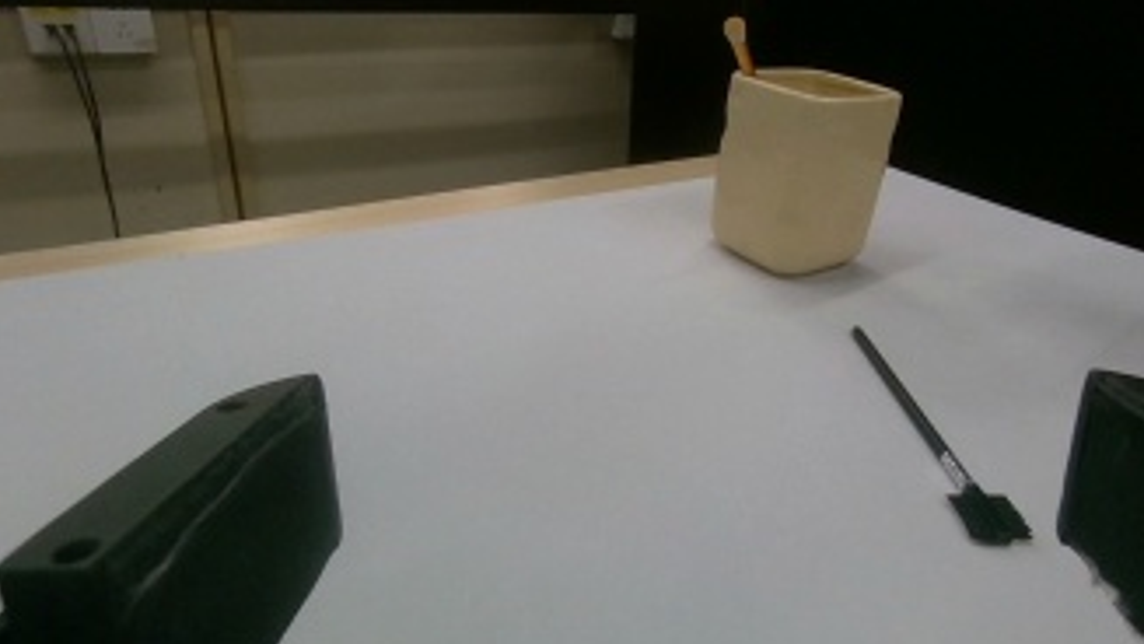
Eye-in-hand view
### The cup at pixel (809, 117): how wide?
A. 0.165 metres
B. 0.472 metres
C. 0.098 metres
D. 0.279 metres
C

